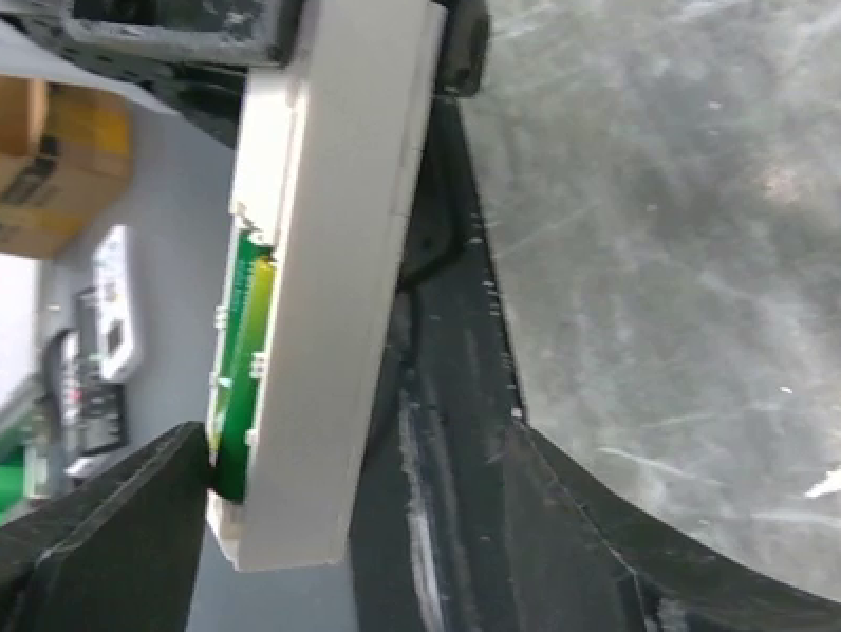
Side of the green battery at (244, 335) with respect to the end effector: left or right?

left

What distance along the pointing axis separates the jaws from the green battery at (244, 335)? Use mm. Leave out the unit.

11

